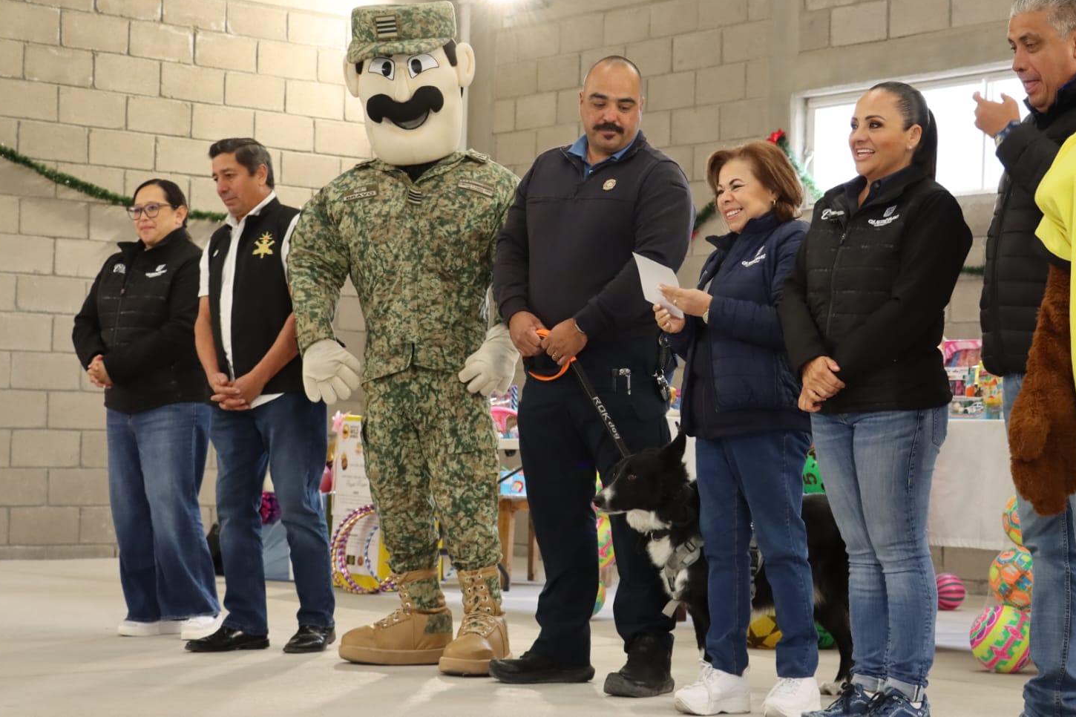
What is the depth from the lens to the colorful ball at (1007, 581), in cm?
426.2
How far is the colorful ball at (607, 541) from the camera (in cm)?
558.2
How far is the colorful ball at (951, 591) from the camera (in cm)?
560.5
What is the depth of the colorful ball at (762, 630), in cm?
475.4
